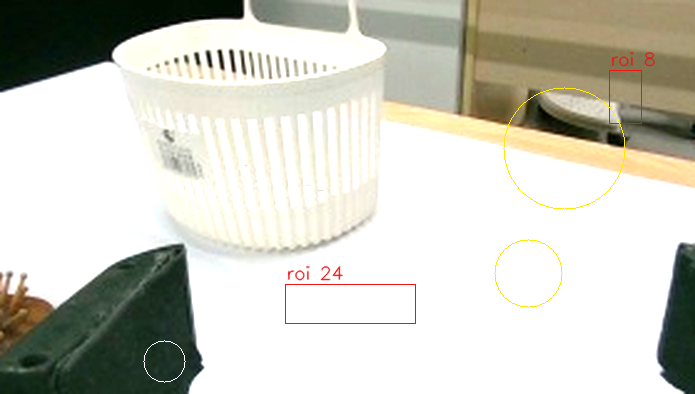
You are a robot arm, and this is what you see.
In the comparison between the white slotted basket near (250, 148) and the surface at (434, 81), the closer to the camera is the white slotted basket near (250, 148).
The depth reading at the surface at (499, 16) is 1.415 m.
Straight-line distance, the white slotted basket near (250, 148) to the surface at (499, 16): 1.304 m.
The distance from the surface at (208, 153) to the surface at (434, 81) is 1.355 m.
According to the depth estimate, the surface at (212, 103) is 0.264 m from the camera.
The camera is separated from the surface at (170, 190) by 0.315 m.
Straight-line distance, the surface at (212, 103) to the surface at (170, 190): 0.075 m.
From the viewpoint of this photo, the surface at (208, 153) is 0.279 m away.
